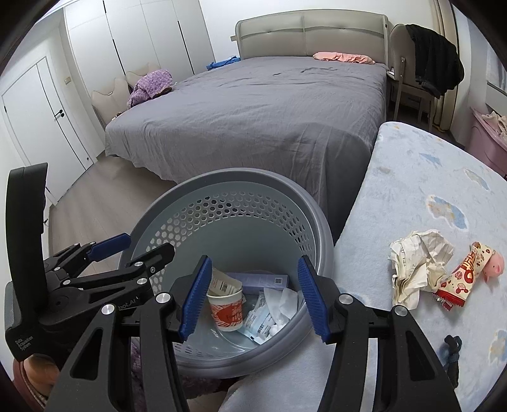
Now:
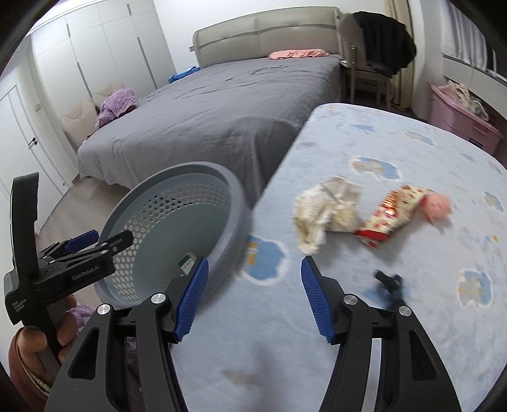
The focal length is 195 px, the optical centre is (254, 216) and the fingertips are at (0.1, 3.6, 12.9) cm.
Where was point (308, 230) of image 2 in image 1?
[402, 290]
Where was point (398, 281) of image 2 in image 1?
[458, 343]
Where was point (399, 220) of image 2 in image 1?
[472, 284]
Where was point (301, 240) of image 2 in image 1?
[395, 302]
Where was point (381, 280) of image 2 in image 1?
[448, 343]
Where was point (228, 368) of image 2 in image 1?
out of view
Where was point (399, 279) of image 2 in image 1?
[459, 340]
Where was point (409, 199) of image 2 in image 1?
[480, 261]
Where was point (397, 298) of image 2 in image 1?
[454, 359]
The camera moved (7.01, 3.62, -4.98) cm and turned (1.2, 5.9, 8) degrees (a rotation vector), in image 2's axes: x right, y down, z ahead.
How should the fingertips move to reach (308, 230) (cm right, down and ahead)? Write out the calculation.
Same point in image 1: (402, 290)
Lens distortion: too large to triangulate
Depth by eye ≈ 18.2 cm
Right of the camera ≈ 5.2 cm
Down from the camera ≈ 1.4 cm
Offset = (right, down, depth) − fingertips = (5.2, 1.4, 18.2) − (0.1, 3.6, 12.9) = (5.1, -2.2, 5.3) cm
Between the fingers? no
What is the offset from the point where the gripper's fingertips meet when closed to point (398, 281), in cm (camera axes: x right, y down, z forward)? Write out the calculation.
Same point in image 1: (458, 343)
Lens distortion: too large to triangulate
Depth by eye ≈ 13.7 cm
Right of the camera ≈ 13.4 cm
Down from the camera ≈ 6.1 cm
Offset = (right, down, depth) − fingertips = (13.4, 6.1, 13.7) − (0.1, 3.6, 12.9) = (13.3, 2.5, 0.8) cm
Between the fingers? no
